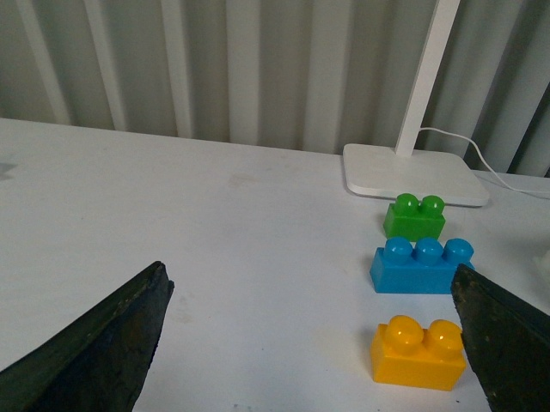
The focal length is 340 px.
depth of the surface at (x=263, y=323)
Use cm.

32.6 cm

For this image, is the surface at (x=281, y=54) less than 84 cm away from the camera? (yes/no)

yes

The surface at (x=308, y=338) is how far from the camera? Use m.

0.312 m

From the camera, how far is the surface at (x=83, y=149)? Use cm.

63.3 cm

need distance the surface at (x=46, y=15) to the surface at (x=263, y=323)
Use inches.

28.7 in

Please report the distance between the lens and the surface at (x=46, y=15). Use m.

0.658 m

